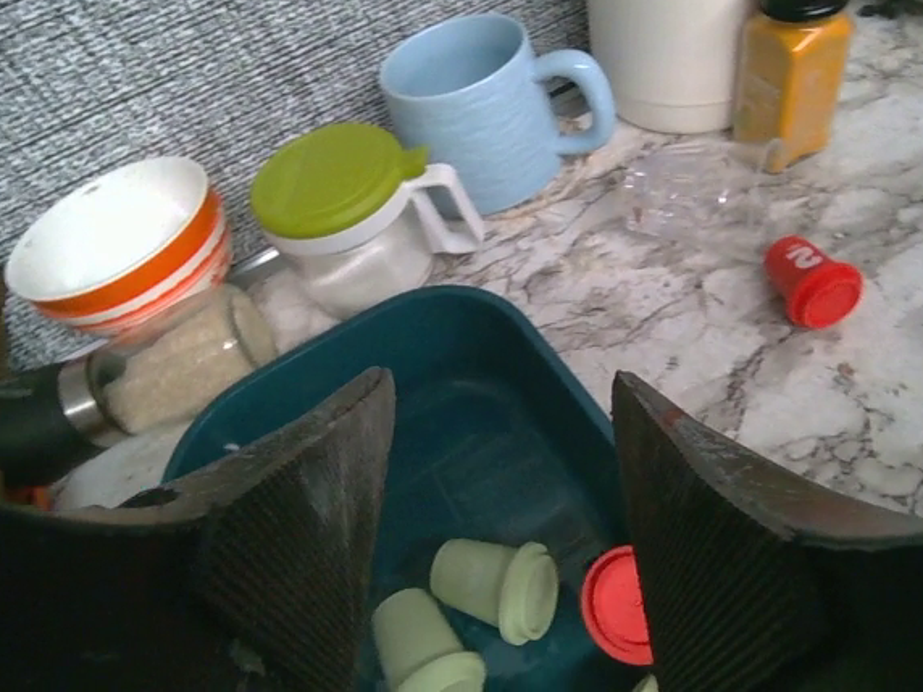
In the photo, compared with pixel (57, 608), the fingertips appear higher.
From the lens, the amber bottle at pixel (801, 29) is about 318 millimeters away.
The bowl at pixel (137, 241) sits 333 millimeters from the gripper's fingertips.
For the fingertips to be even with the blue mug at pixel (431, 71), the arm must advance 284 millimeters.
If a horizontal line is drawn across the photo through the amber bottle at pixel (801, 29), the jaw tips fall below it.
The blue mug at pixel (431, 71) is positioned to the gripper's left.
